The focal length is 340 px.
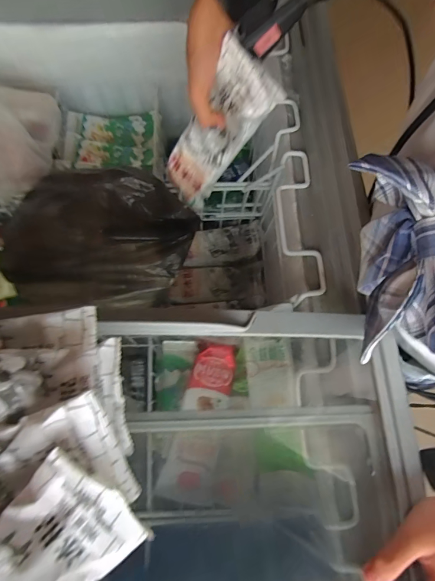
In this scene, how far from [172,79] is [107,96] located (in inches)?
4.55

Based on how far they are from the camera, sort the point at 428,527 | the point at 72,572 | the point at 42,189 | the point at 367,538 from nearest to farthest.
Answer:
the point at 72,572 → the point at 428,527 → the point at 367,538 → the point at 42,189

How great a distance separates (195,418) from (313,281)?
0.665 feet

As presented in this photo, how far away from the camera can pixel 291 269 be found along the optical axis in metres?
0.423

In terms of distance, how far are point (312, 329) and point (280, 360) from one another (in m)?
0.089

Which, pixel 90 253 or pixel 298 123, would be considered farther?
pixel 298 123

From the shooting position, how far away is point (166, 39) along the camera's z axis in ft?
1.643

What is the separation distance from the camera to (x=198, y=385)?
421 mm

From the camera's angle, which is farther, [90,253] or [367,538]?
[90,253]

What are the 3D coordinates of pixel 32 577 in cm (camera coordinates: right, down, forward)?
(-9.6, 14.7, 17.1)

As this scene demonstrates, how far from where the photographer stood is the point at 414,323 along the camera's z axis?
236 millimetres

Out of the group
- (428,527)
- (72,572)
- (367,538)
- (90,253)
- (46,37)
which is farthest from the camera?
(46,37)

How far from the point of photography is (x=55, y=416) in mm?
193

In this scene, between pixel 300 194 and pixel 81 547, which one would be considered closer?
pixel 81 547

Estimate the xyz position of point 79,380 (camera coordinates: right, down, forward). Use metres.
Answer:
(-0.087, 0.056, 0.209)

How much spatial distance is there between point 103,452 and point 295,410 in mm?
166

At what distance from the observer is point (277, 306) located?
0.407m

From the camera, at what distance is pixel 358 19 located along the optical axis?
0.404 meters

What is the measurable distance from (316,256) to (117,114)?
462mm

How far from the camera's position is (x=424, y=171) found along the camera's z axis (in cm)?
22.0

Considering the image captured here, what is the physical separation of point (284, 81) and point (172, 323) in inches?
15.94

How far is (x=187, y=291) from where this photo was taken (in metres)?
0.613

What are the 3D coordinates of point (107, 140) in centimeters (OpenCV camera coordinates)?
(-19.1, -25.9, 57.7)
